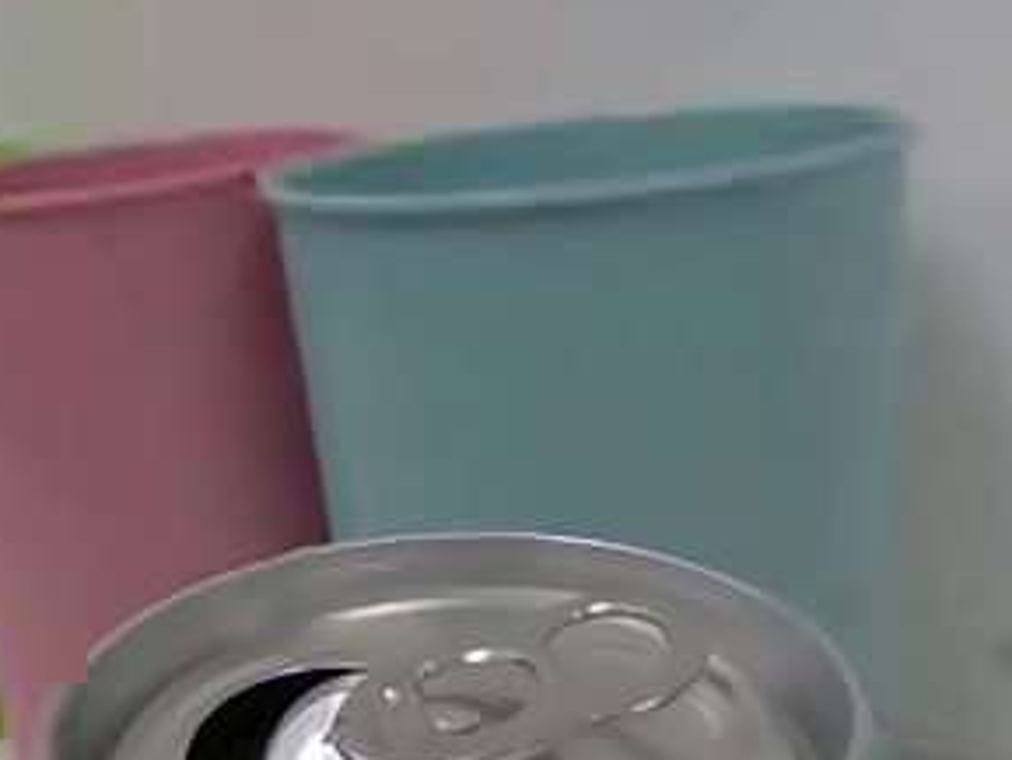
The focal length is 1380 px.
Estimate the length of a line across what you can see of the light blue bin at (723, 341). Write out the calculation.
Actual span ≈ 14.0 cm
Edges: (302, 349), (889, 388)
Span in the image = √((889 - 302)² + (388 - 349)²) = 588 px
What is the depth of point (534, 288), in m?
0.284
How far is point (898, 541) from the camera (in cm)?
44.1
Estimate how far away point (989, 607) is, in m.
0.433
